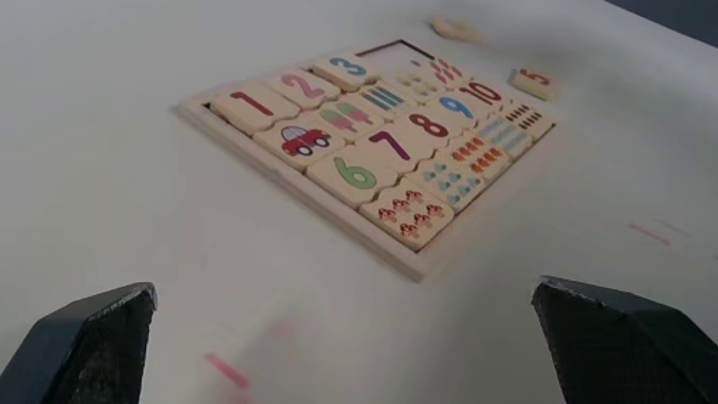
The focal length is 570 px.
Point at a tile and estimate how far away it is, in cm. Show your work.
Pixel: (404, 211)
Endpoints: (380, 193), (436, 232)
Span in the image = √((436 - 380)² + (232 - 193)²) = 68 px
Physical span ≈ 2.7 cm
Distance = focal length · physical span / span in the image = 570 · 2.7 / 68 = 22.6 cm
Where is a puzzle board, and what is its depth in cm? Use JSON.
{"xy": [386, 133], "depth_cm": 26.3}
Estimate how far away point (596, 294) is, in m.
0.088
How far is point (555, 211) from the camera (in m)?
0.261
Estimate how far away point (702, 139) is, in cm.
39.4
